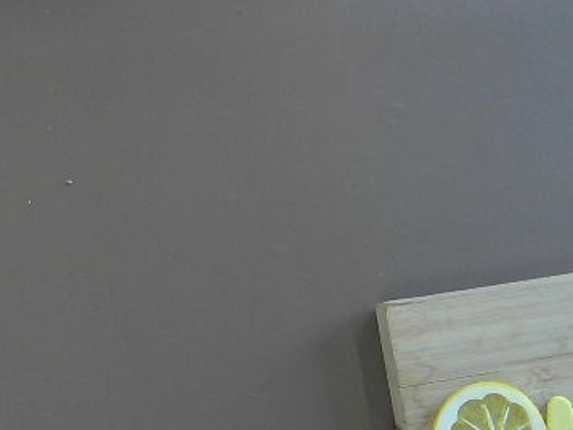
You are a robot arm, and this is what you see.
### At what distance from the camera does the surface at x=233, y=294 appear?
(a) 38.0 cm
(b) 78.3 cm
(c) 54.6 cm
(d) 112.4 cm
(a)

### I'd like the distance from the camera to the surface at x=257, y=236.
(a) 18.1 cm
(b) 38.7 cm
(b)

### What distance separates the surface at x=53, y=398 from the camera?
(a) 35.6 cm
(b) 54.3 cm
(a)

### For this image, determine the depth of the surface at x=97, y=368.
(a) 15.2 cm
(b) 36.2 cm
(c) 23.5 cm
(b)

### What's the length of the vector from the surface at x=257, y=236 to the surface at x=53, y=398?
(a) 12.7 cm
(b) 8.0 cm
(a)

